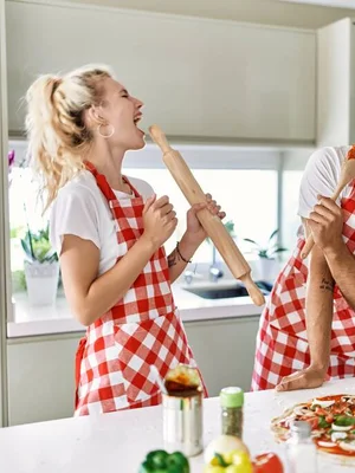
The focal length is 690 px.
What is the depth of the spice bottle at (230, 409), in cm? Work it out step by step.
Edge pixels: (231, 386), (231, 436)
True size ≈ 8.5 cm
Apparent size = 436 - 386 = 50 px
Depth = focal length * true size / apparent size = 690 * 8.5 / 50 = 117.3 cm
